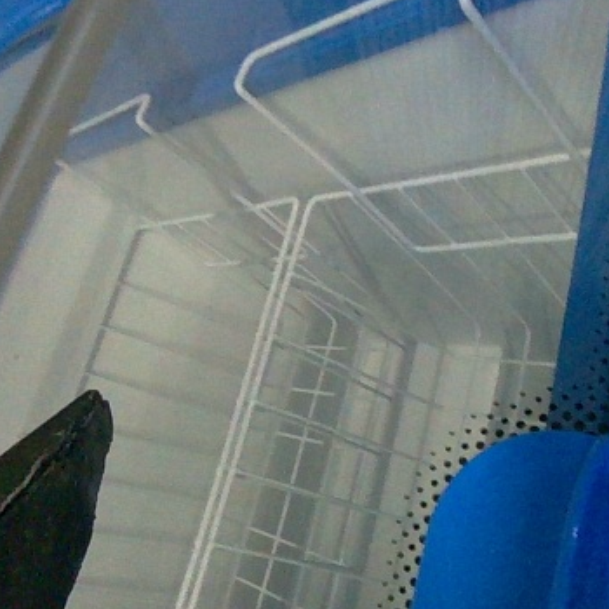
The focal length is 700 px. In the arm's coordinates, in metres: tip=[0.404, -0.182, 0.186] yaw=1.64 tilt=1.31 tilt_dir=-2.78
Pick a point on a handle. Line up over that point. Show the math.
Handle: at (550, 561)
Spot straight below the gripper: (482, 467)
Offset right in the image ≈ 0.010 m
Offset up in the image ≈ -0.017 m
Image right, in the arm's axes = (cos(yaw), sin(yaw)) = (cos(1.64), sin(1.64)) = (-0.069, 0.998)
Image up, in the arm's axes = (-sin(yaw), cos(yaw)) = (-0.998, -0.069)
Move = offset right · image right + offset up · image up = 0.010 · (-0.069, 0.998) + (-0.017) · (-0.998, -0.069) = (0.016, 0.011) m
New position = tip + move = (0.404, -0.182) + (0.016, 0.011) = (0.420, -0.171) m
Length of the move = √(0.016² + 0.011²) = 0.019 m
Lined up to begin with (within 0.02 m)? 0.019 < 0.02, so yes
